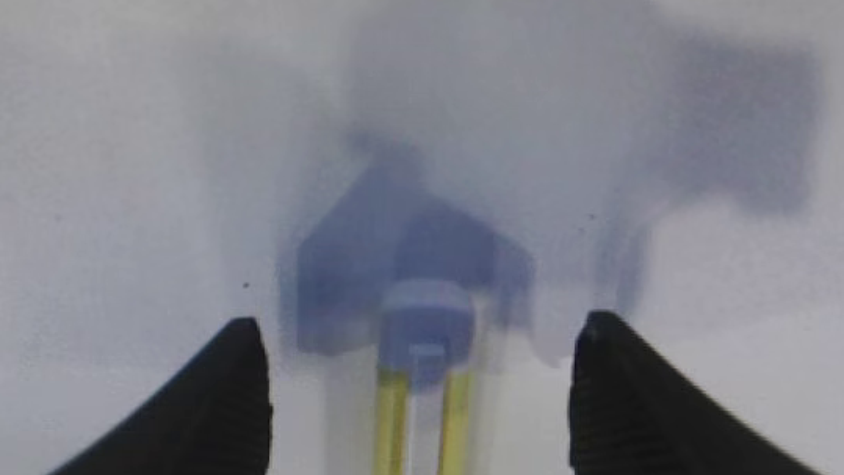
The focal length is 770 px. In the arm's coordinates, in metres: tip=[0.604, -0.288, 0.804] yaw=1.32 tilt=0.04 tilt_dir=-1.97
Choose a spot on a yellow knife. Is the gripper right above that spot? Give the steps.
Yellow knife: pixel (428, 472)
Where the gripper would land: (413, 336)
Offset right in the image ≈ 0.003 m
Offset up in the image ≈ -0.022 m
Image right, in the arm's axes = (cos(yaw), sin(yaw)) = (cos(1.32), sin(1.32)) = (0.248, 0.969)
Image up, in the arm's axes = (-sin(yaw), cos(yaw)) = (-0.969, 0.248)
Move = offset right · image right + offset up · image up = 0.003 · (0.248, 0.969) + (-0.022) · (-0.969, 0.248) = (0.022, -0.003) m
Target = tip + move = (0.604, -0.288) + (0.022, -0.003) = (0.626, -0.291) m
Distance to move = √(0.022² + (-0.003)²) = 0.022 m
Lined up (within 0.02 m)? 0.022 ≥ 0.02, so no
